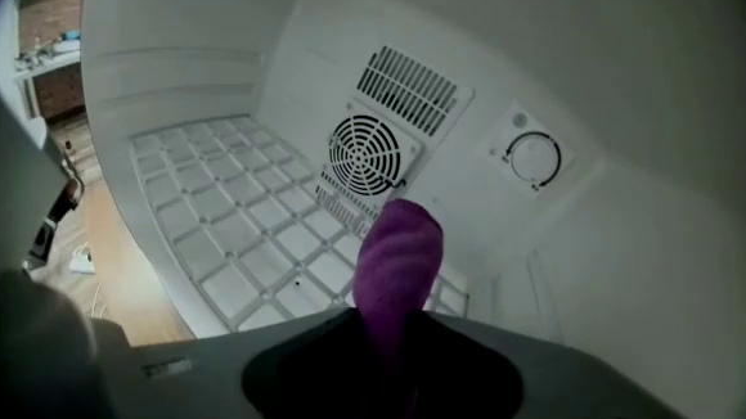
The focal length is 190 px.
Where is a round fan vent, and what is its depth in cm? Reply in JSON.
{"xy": [365, 160], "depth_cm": 18.1}
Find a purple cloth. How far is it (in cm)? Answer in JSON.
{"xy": [400, 255], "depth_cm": 11.0}
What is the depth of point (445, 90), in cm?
14.1
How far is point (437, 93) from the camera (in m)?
0.144
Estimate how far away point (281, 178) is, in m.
0.183
